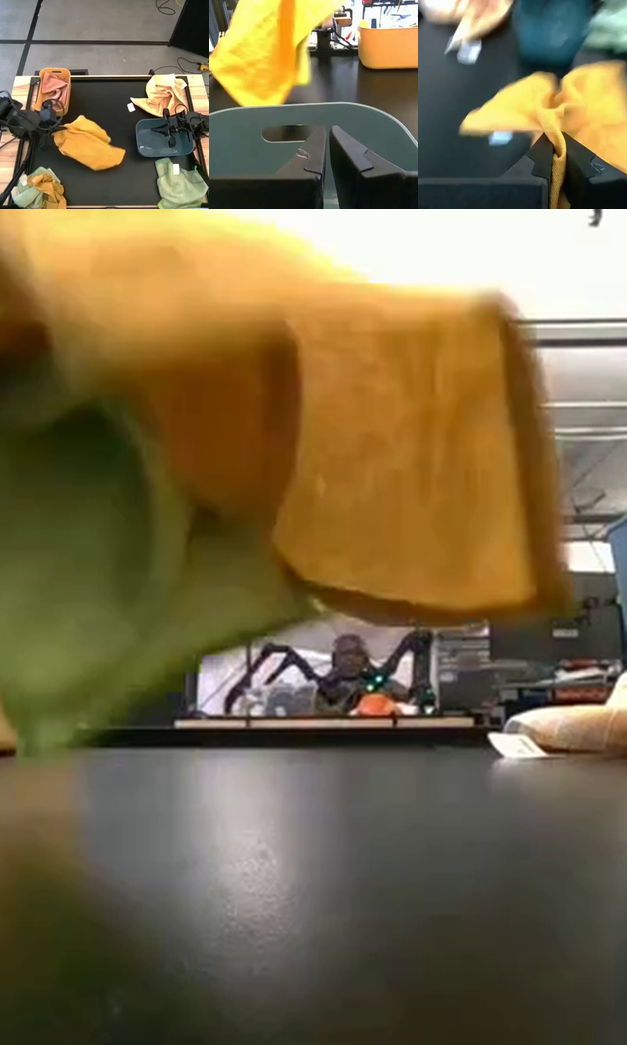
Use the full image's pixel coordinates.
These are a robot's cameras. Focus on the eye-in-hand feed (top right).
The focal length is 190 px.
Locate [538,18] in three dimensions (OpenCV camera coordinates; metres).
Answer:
(0.038, -0.201, 0.440)

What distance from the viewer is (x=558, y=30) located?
0.424m

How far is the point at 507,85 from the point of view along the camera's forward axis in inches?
18.92

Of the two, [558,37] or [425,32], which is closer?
[558,37]

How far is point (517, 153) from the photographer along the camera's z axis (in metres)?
0.402

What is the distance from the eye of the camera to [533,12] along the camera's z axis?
1.465ft

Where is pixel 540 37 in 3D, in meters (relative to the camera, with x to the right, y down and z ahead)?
(0.040, -0.151, 0.423)

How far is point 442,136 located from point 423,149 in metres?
0.044

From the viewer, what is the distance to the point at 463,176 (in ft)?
1.244

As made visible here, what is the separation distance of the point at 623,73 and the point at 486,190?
0.565 metres

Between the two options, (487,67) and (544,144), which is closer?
(544,144)

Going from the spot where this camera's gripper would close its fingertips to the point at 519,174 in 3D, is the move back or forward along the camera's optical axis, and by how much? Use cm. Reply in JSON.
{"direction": "back", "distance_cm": 4.9}

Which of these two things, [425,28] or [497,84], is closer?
[497,84]

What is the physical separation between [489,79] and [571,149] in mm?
431

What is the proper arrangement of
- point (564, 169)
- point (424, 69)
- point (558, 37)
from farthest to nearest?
point (424, 69) → point (558, 37) → point (564, 169)

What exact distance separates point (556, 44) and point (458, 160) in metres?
0.330

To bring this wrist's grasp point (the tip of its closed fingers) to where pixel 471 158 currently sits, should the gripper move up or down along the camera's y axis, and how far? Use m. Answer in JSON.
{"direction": "down", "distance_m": 0.092}

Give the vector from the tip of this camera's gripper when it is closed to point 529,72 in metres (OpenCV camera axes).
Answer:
(0.001, -0.104, 0.393)

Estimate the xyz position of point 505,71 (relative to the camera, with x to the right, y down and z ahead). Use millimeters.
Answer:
(-42, -86, 500)

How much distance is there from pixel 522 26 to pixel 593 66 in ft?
0.740

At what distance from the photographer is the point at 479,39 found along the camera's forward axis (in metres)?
0.551

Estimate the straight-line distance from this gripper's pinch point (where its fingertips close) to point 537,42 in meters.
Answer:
0.371

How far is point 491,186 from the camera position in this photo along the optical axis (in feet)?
0.114

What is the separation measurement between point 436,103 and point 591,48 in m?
0.450

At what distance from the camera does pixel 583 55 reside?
0.536 metres

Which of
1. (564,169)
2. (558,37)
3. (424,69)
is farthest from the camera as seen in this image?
(424,69)

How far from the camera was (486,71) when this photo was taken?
500 millimetres
